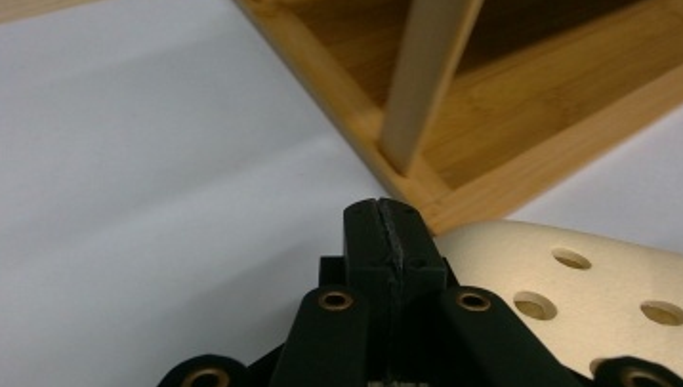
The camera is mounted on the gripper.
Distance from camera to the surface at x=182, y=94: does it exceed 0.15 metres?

Yes.

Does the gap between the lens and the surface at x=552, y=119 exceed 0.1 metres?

Yes.

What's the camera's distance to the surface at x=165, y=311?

About 0.149 metres.

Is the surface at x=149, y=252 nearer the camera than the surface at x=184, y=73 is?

Yes.

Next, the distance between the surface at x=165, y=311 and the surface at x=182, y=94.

About 0.108 metres.

